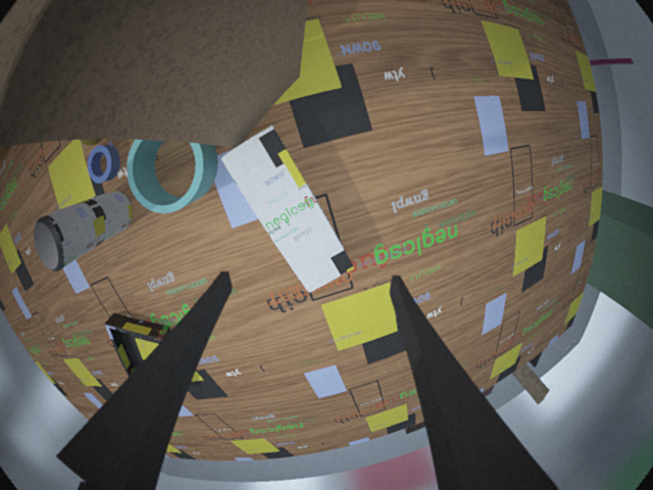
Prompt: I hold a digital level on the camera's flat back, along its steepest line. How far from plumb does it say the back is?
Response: 68 degrees

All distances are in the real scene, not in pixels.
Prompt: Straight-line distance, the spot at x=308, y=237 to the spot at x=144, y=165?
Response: 20.1 cm

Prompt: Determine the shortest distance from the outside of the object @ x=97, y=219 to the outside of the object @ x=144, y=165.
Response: 4.2 cm

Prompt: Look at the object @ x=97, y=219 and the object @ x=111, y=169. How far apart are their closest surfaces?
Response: 1.5 cm

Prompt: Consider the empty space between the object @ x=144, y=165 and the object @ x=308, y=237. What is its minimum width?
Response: 1.4 cm

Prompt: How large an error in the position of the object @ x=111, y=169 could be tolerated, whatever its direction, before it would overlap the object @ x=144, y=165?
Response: 5.0 cm

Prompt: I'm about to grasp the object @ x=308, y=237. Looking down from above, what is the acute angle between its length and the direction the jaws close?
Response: 60 degrees

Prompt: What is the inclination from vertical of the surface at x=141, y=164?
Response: 0 degrees

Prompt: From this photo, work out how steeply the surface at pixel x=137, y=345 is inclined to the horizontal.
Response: 0 degrees

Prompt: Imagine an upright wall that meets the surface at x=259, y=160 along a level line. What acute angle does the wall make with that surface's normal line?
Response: 0 degrees

